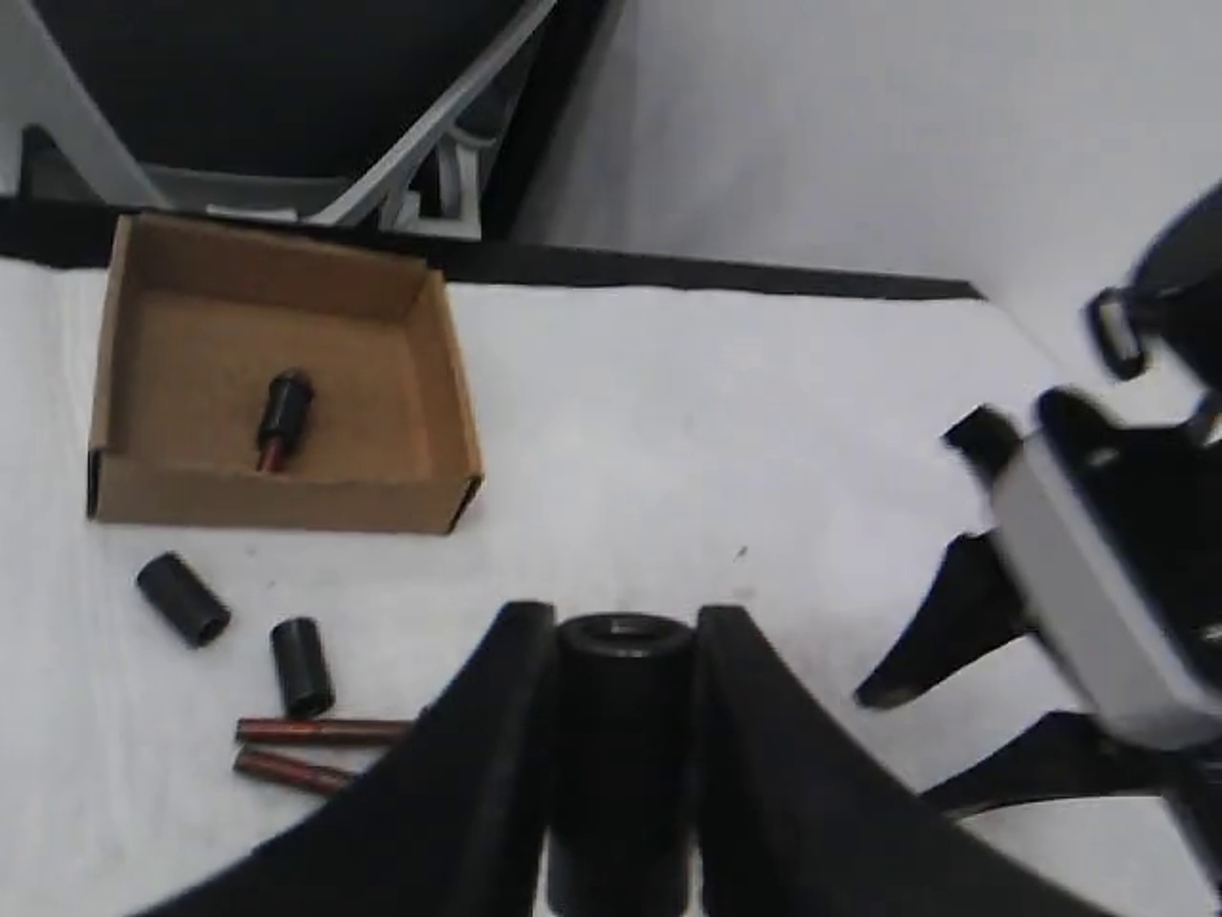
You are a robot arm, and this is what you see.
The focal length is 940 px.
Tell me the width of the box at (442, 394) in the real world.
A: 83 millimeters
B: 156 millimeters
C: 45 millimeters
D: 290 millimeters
B

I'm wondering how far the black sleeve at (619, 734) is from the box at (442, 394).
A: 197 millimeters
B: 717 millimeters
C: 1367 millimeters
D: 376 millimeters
D

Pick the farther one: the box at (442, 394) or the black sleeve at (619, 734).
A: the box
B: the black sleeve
A

